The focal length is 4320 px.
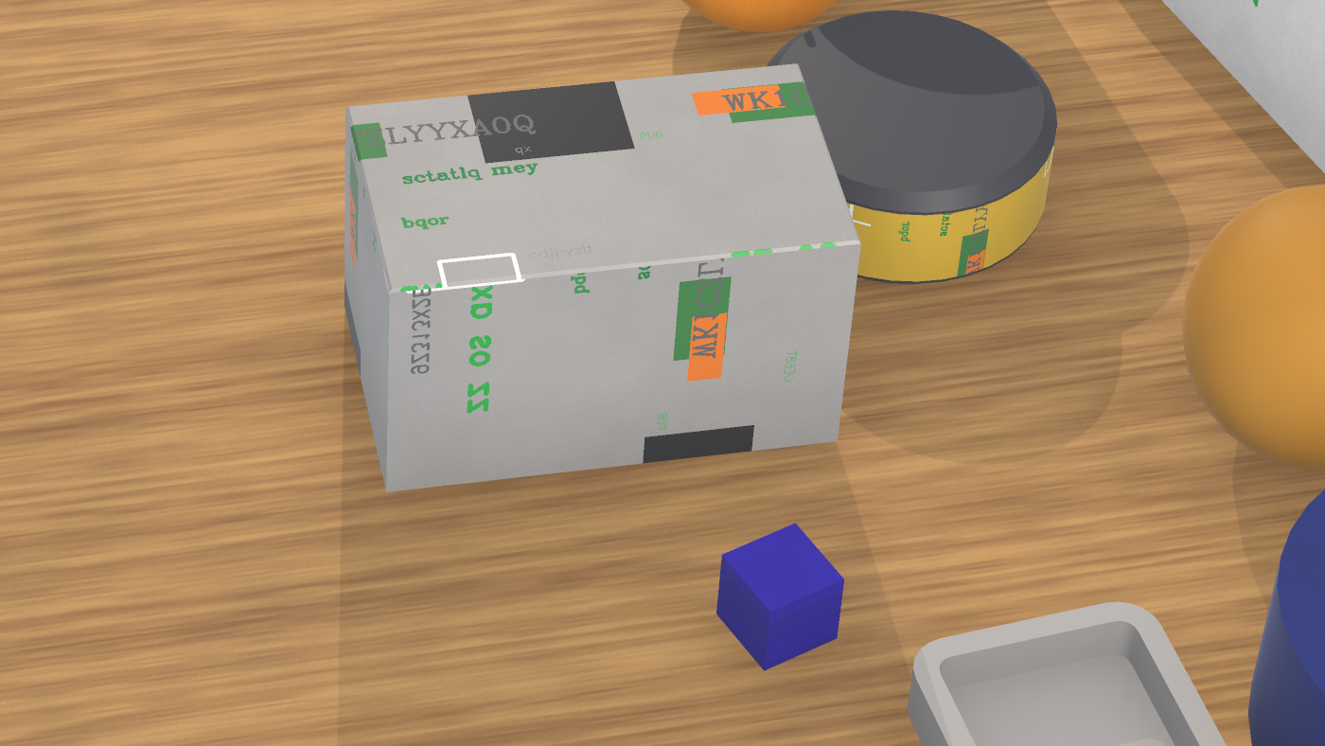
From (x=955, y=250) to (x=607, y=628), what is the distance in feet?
0.533

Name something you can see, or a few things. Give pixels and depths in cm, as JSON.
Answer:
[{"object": "can", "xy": [928, 140], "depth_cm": 119.8}]

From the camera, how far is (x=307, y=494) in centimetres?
113.7

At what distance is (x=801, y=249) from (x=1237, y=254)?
0.118 metres

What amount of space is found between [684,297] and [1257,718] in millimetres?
180

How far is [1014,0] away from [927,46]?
8.0 cm

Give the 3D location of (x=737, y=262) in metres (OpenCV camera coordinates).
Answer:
(0.019, -0.028, 1.105)

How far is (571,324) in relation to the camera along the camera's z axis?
43.65 inches

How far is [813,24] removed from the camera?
128.5 cm

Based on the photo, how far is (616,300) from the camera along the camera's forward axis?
110.6 centimetres

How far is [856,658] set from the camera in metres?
1.107

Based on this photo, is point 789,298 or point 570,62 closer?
point 789,298

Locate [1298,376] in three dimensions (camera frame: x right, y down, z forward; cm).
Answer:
(16.5, 0.1, 111.8)

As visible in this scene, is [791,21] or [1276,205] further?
[791,21]

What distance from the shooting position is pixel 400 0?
128.2 cm

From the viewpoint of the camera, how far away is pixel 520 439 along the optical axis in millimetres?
1135

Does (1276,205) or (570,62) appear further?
(570,62)

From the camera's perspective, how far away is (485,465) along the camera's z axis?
113.9cm
